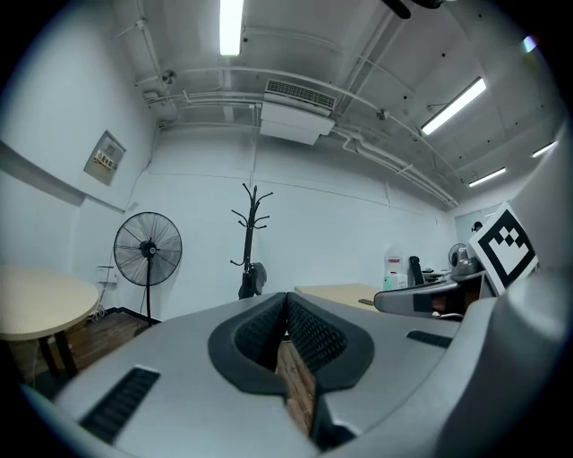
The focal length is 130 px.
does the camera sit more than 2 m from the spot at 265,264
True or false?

False.

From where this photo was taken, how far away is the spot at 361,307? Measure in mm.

916 mm.

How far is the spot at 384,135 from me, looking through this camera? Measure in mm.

1968 mm.

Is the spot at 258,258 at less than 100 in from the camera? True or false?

True.

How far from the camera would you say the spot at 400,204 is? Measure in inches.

99.7 in.

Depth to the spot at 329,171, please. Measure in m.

2.213 m.

